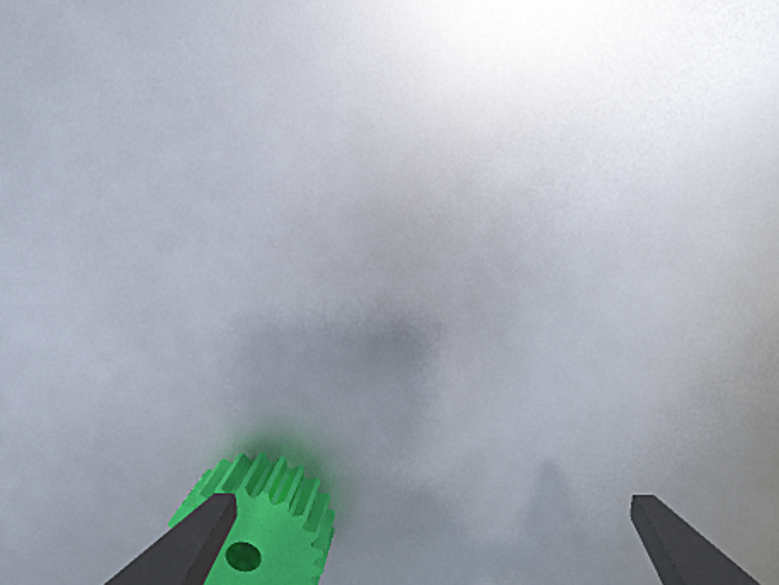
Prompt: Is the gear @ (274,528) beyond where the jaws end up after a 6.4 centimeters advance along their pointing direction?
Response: No

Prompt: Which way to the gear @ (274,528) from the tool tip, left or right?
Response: left

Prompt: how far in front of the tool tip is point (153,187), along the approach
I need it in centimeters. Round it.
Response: 6

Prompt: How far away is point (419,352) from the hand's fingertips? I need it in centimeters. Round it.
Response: 6

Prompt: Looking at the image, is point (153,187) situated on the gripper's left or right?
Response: left

